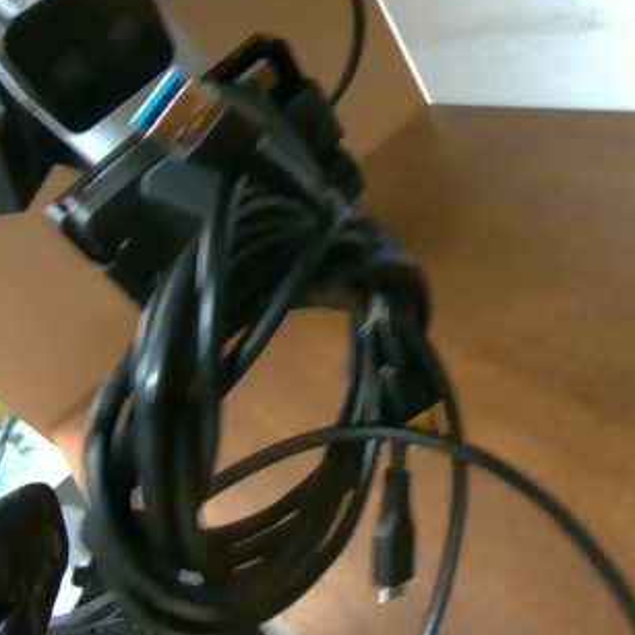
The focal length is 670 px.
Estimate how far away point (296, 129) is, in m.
0.252
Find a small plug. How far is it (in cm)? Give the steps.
Pixel: (394, 534)
Opposite edges: (392, 464), (392, 598)
Size in the image = 598 - 464 = 134 px
Real size: about 4.5 cm
Distance from the camera = focal length * real size / size in the image = 670 * 4.5 / 134 = 22.5 cm
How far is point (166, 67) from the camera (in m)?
0.208
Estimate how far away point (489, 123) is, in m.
1.047
